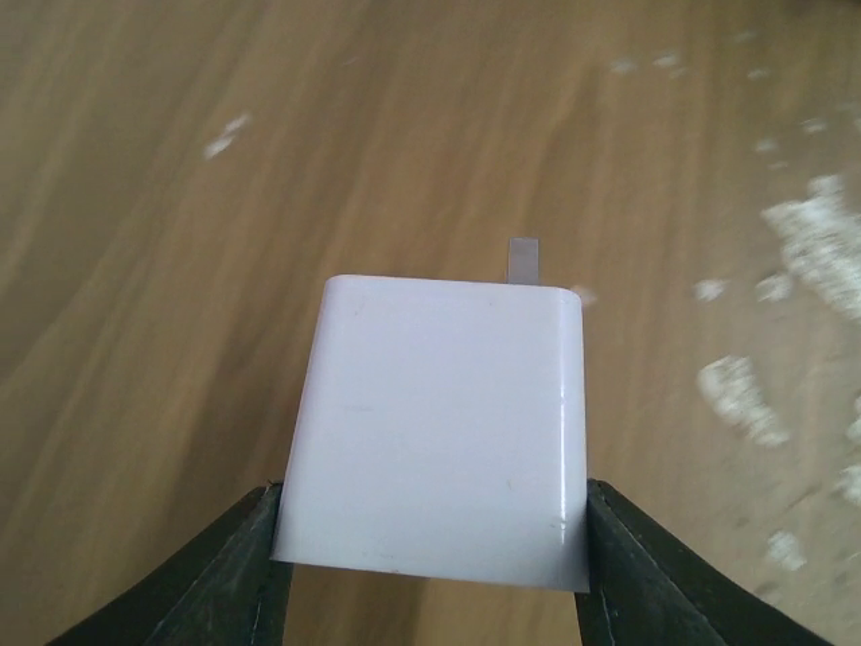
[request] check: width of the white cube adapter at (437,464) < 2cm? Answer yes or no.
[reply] No
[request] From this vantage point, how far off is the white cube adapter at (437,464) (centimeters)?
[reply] ~8.1cm
